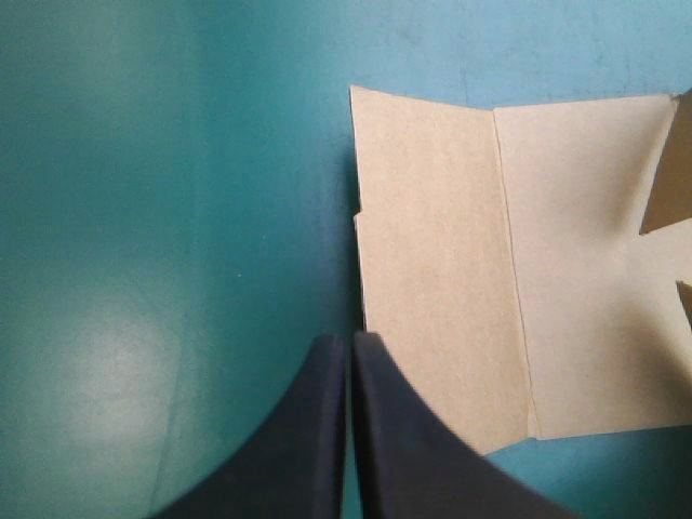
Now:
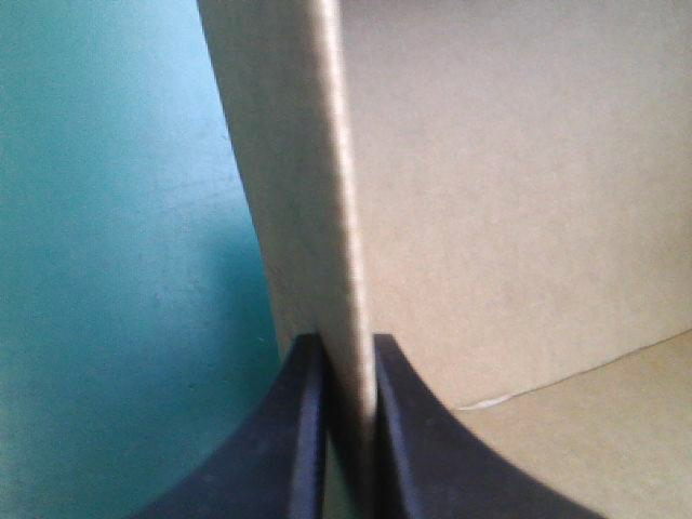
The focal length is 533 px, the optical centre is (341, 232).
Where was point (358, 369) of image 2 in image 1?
moved
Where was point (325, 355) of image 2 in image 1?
on the gripper
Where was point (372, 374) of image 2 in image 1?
moved
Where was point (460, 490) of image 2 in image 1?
on the gripper
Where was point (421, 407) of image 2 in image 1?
on the gripper
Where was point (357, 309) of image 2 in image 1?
moved
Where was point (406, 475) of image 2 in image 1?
on the gripper
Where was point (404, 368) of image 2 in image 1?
on the gripper
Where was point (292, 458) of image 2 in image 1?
on the gripper
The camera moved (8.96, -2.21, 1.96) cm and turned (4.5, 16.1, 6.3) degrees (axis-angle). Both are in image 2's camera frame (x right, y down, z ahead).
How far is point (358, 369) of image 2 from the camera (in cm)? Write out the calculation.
Match in image 1: it moved, so can't triangulate
Depth by eye ≈ 9.2 cm
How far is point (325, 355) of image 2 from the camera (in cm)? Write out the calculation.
Match in image 1: it moves with the camera, so can't triangulate
Depth by eye ≈ 10.7 cm
